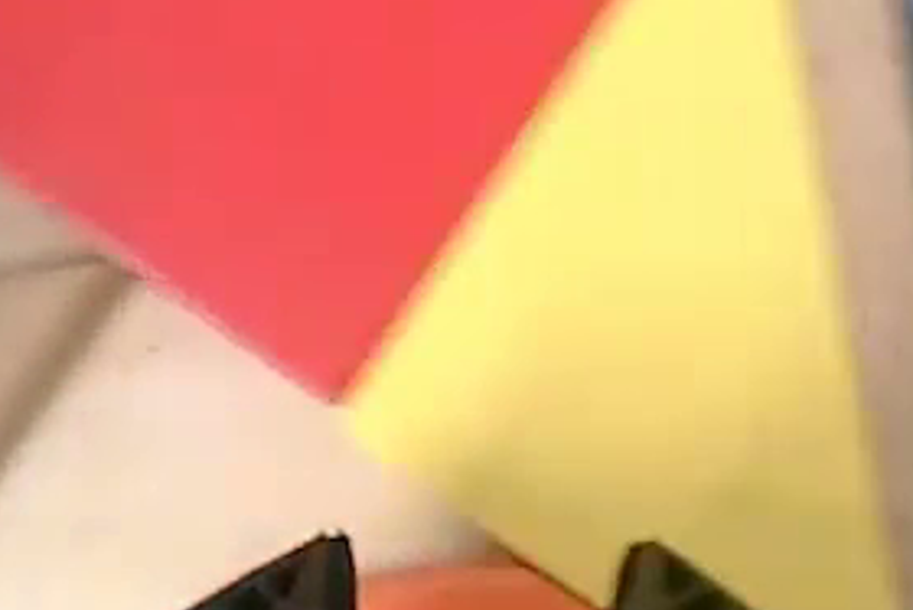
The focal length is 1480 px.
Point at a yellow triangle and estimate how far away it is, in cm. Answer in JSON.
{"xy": [617, 366], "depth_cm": 13.8}
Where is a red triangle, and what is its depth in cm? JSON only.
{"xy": [272, 79], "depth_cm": 13.8}
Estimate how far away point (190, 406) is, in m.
0.145
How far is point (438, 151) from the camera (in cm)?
13.8
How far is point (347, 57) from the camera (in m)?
0.137
